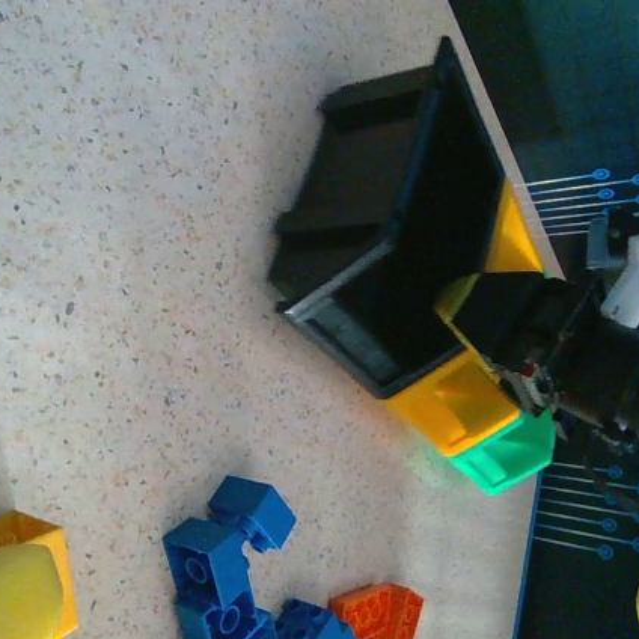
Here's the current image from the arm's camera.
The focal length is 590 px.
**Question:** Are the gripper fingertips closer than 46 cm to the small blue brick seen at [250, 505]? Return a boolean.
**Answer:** true

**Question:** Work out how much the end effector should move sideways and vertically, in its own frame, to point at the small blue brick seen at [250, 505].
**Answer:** left 4.7 cm and down 12.1 cm

